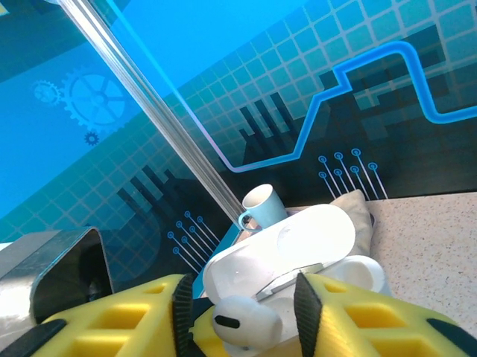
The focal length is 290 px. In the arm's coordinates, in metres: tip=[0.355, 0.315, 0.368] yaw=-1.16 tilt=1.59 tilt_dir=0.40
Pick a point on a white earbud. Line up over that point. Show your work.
White earbud: pixel (246, 323)
Where the gripper would land: (252, 299)
Offset right in the picture ≈ -0.003 m
Offset up in the picture ≈ -0.007 m
Picture right, in the arm's axes = (cos(yaw), sin(yaw)) = (cos(-1.16), sin(-1.16)) = (0.399, -0.917)
Picture up, in the arm's axes = (-sin(yaw), cos(yaw)) = (0.917, 0.399)
Move = offset right × picture right + offset up × picture up = -0.003 × (0.399, -0.917) + (-0.007) × (0.917, 0.399) = (-0.008, 0.000) m
Target = tip + move = (0.355, 0.315) + (-0.008, 0.000) = (0.347, 0.315) m
Distance to move = √((-0.008)² + 0.000²) = 0.008 m
Lined up to begin with (within 0.02 m)? 0.008 < 0.02, so yes
